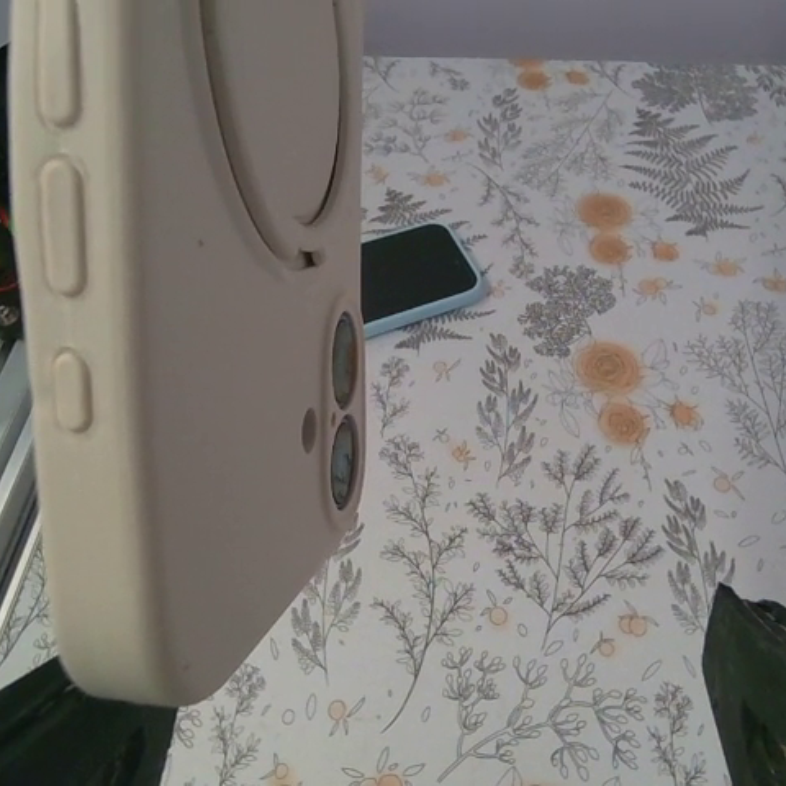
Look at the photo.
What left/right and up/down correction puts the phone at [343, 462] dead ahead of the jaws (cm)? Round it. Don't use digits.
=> left two centimetres; up one centimetre
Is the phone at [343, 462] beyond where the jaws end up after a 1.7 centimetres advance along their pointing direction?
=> yep
